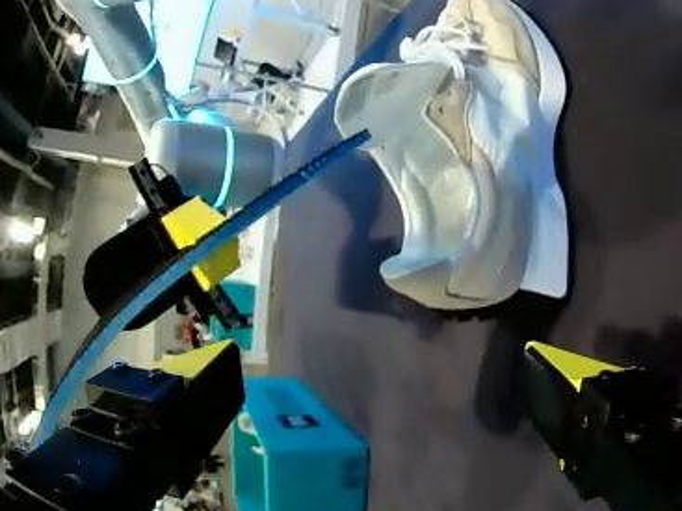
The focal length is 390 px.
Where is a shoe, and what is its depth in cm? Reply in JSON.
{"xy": [471, 173], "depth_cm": 22.8}
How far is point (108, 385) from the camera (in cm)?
5.9
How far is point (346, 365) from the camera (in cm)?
55.2
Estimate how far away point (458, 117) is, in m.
0.24
